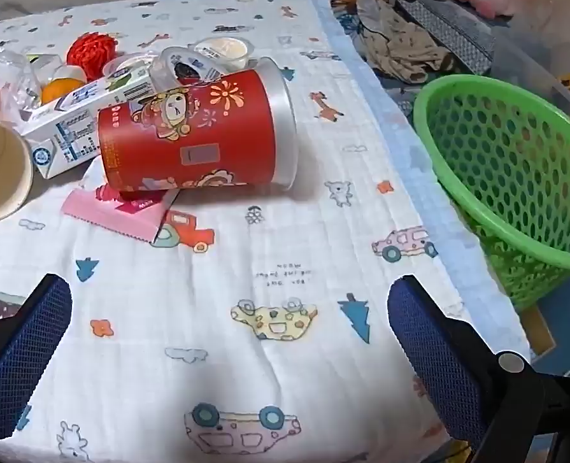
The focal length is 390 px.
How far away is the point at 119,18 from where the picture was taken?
0.514m

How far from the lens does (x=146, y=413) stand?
0.578 ft

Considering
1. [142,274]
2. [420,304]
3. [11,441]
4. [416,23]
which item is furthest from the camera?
[416,23]

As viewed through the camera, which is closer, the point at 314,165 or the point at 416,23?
the point at 314,165

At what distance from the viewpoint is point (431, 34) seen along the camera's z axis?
44.03 inches

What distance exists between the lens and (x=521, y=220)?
19.02 inches

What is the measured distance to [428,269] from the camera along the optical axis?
0.818 feet

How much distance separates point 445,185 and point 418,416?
181 millimetres

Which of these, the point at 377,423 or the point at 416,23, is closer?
the point at 377,423

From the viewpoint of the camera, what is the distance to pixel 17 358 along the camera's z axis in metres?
0.071

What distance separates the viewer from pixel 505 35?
30.91 inches

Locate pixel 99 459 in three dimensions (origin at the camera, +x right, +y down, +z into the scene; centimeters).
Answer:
(-8.7, 12.1, 15.9)

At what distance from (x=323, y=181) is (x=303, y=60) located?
0.211 m

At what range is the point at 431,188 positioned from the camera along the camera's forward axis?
29.9 cm

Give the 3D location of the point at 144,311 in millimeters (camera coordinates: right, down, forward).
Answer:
(-79, 48, 213)

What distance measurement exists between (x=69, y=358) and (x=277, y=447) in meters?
0.120

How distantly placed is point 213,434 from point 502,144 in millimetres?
479

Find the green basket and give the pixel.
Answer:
(526, 190)

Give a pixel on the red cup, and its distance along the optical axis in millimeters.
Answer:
[195, 139], 219 millimeters
